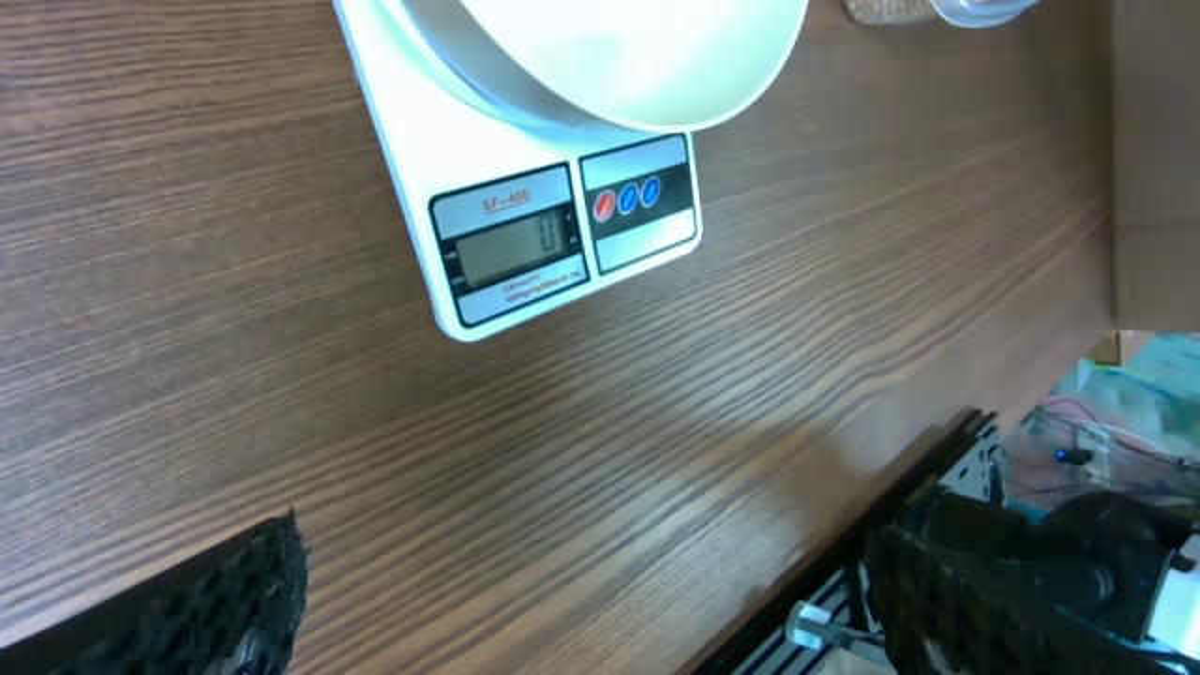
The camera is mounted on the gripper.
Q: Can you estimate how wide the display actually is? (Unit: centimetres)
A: 1.9
